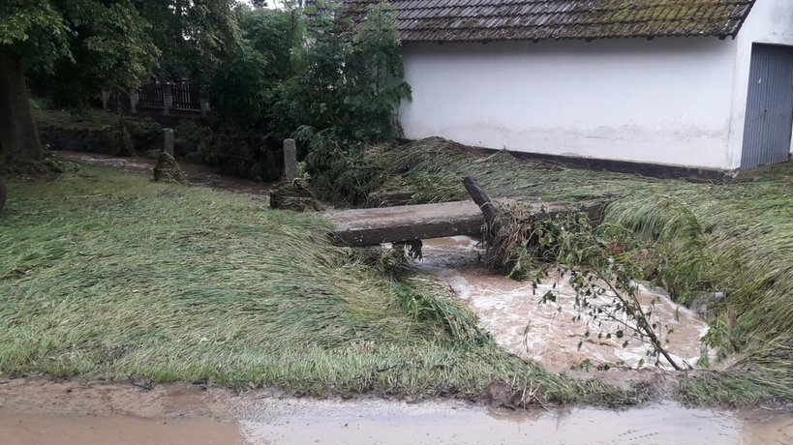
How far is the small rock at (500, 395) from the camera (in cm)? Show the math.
Edges: (483, 394), (513, 394)
True size: about 19.6 cm
Apparent size = 513 - 483 = 30 px
Focal length: about 770 px
Distance from the camera = focal length * true size / apparent size = 770 * 19.6 / 30 = 503.1 cm
